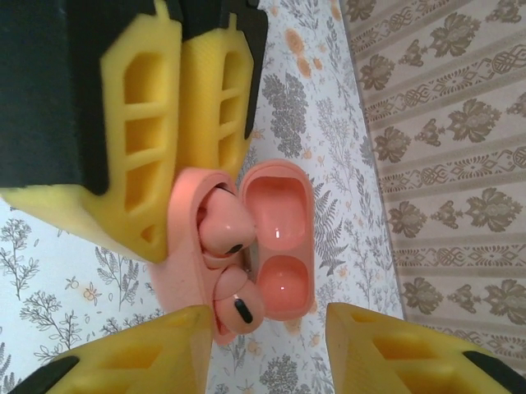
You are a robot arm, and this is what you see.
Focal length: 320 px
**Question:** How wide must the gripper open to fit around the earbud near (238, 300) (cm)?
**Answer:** I'd estimate 1.5cm.

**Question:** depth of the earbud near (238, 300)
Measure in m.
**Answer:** Looks like 0.094m.

